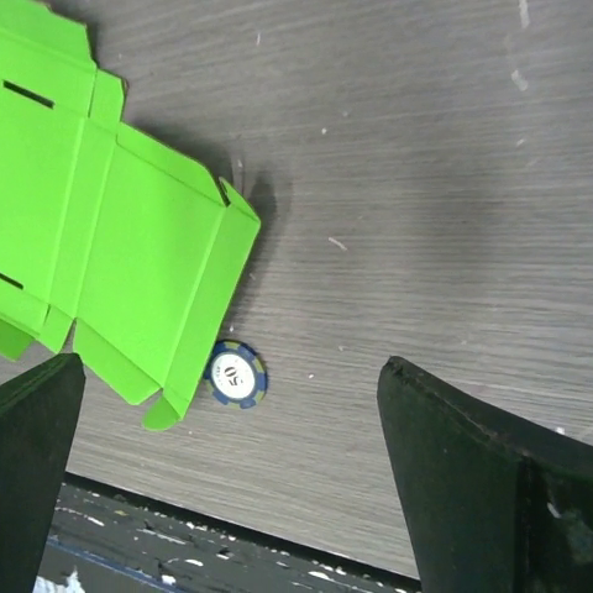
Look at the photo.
(1) To drop the paper box seen at <78, 222> out of the shot soonest, which way should the camera pan, left or right?
Solution: Right.
(2) Should someone behind the camera, looking the same way, grab the paper box seen at <78, 222> with their right or left hand to avoid reaching across their body?
Solution: Left.
